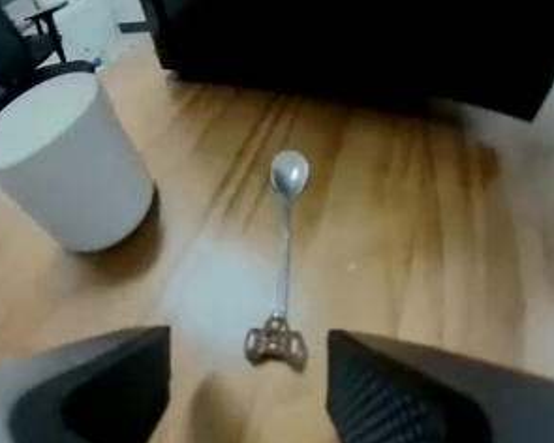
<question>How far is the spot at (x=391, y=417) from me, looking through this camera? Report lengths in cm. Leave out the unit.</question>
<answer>6.5</answer>
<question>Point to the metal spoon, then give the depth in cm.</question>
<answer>(x=286, y=244), 17.8 cm</answer>
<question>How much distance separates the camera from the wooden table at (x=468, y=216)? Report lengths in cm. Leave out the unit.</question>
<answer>18.3</answer>
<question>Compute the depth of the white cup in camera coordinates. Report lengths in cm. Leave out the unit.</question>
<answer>12.0</answer>
